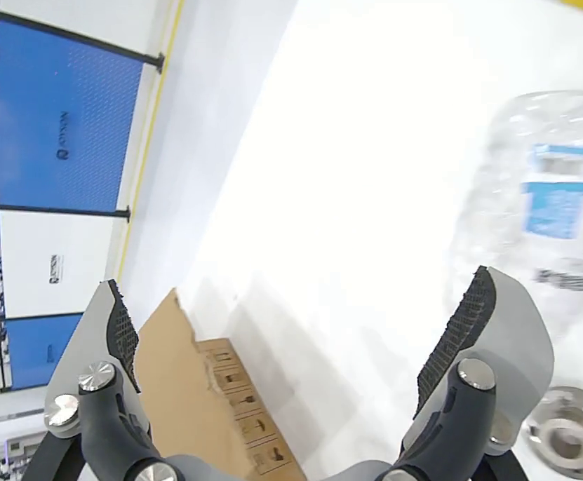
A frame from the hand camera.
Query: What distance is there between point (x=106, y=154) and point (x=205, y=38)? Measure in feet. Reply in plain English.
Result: Best guess: 4 ft.
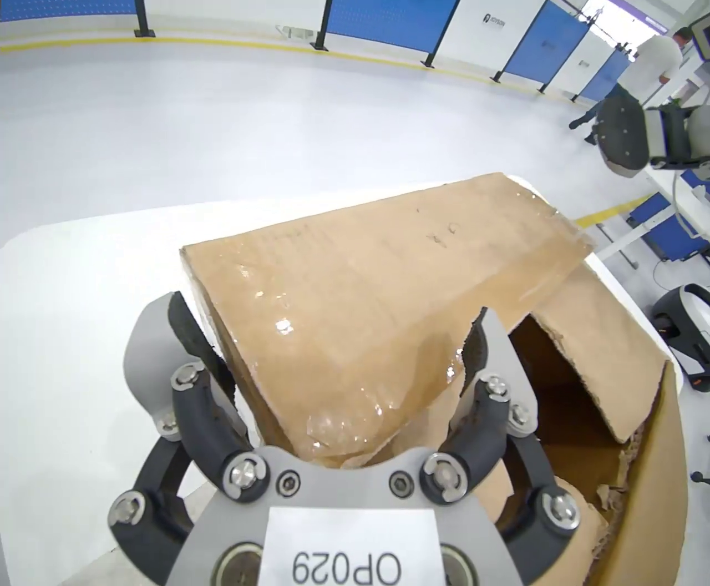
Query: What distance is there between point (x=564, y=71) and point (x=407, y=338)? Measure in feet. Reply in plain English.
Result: Best guess: 21 ft.
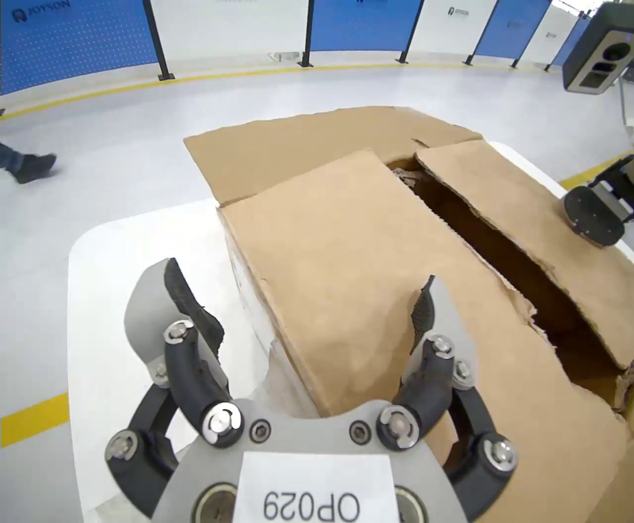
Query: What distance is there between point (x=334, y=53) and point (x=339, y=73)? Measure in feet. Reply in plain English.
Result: Best guess: 1 ft.
